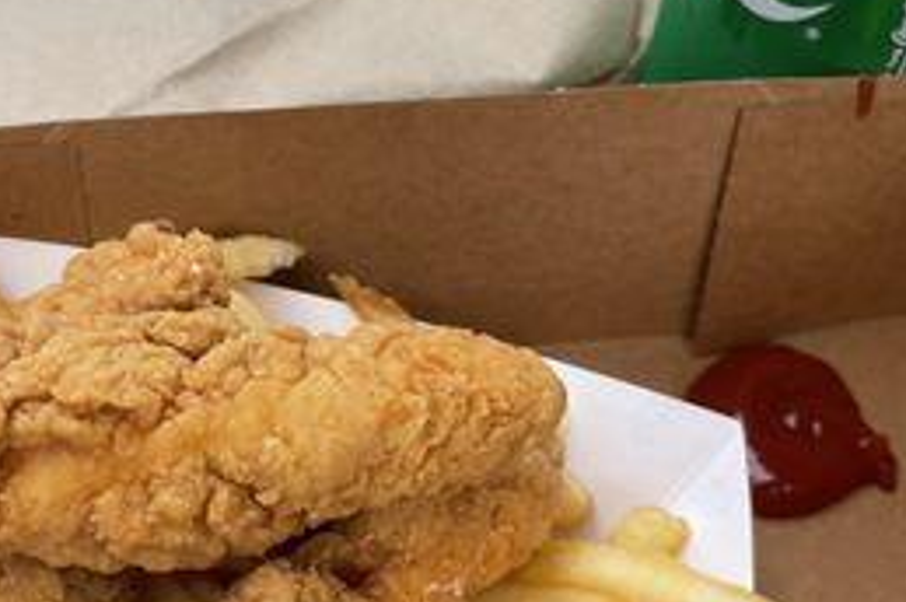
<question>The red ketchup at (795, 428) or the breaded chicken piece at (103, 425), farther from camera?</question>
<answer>The red ketchup.</answer>
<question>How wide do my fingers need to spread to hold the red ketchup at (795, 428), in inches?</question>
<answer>Roughly 1.0 inches.</answer>
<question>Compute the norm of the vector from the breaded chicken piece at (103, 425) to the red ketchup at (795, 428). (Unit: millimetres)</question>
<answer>Roughly 160 millimetres.</answer>
